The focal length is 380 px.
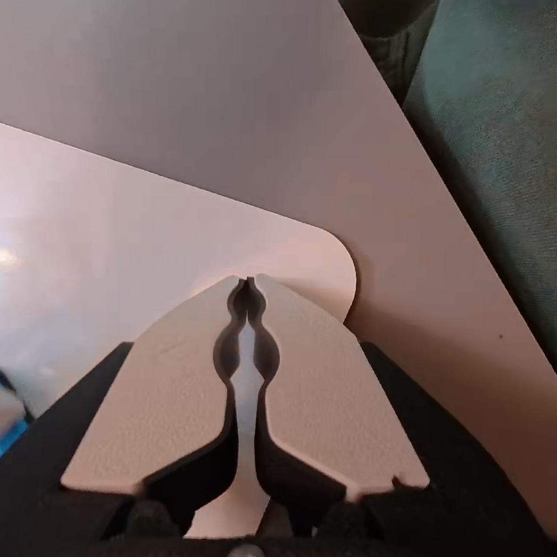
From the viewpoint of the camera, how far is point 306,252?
0.15 metres

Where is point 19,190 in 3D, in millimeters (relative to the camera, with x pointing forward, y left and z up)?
(178, 125, 42)

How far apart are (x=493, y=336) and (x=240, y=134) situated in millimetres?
123

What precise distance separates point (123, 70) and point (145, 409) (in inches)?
6.68

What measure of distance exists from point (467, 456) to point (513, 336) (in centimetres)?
7.6

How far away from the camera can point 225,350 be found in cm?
9.6

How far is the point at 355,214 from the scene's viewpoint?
15.0cm

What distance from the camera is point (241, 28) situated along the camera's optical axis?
17.5 cm

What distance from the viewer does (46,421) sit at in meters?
0.07

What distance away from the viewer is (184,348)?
91 mm

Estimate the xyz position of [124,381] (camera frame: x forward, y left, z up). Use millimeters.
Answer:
(80, 34, -23)

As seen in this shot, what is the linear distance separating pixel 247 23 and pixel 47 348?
166 millimetres

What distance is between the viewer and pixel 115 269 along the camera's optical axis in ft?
0.53

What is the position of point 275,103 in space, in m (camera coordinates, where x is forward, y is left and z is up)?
(0.165, 0.003, 0.071)

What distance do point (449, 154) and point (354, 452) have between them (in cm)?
12.0

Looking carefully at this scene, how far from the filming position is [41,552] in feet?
0.16

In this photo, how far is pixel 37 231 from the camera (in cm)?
17.1

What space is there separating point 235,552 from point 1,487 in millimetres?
41
